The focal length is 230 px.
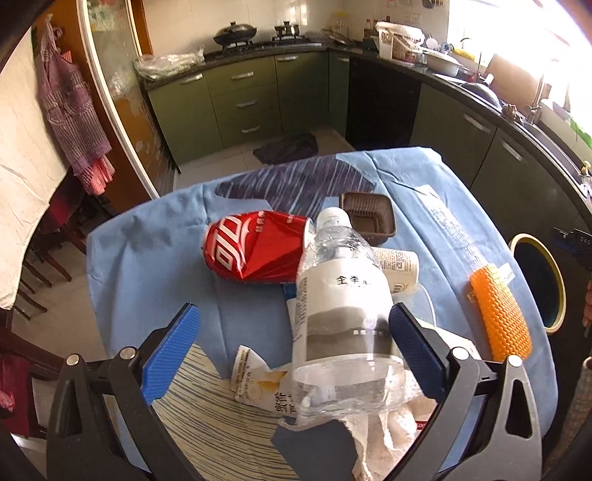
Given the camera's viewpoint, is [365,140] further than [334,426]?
Yes

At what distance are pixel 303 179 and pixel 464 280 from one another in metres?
0.260

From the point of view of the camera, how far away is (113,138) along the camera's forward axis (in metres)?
0.712

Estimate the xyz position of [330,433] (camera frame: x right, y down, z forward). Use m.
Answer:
(0.034, 0.174, 0.151)

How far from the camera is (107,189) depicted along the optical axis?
0.931 m

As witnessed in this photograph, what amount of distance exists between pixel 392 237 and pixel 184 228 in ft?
0.906

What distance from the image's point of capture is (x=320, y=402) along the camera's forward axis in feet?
0.301

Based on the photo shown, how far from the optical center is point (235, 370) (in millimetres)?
183

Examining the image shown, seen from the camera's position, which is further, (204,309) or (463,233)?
(463,233)

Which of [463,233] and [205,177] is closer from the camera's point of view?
[463,233]

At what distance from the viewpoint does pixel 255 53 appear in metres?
1.089

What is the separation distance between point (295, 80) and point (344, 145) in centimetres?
62.6

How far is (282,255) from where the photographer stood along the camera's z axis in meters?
0.211

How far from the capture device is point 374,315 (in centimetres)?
11.1

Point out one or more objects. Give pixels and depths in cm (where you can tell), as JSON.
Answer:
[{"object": "clear plastic water bottle", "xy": [342, 307]}, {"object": "paper cup", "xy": [398, 264], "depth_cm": 19.8}, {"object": "brown plastic tray", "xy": [368, 214], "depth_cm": 29.2}, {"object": "crushed red soda can", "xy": [255, 248], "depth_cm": 22.0}, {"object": "torn wrapper", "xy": [259, 385], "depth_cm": 15.1}, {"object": "blue tablecloth", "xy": [148, 266], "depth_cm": 26.4}]

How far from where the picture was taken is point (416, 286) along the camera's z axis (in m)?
0.206

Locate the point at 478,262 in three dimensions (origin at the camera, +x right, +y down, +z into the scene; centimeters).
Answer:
(25.5, 2.8, 23.7)

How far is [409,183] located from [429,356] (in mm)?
312
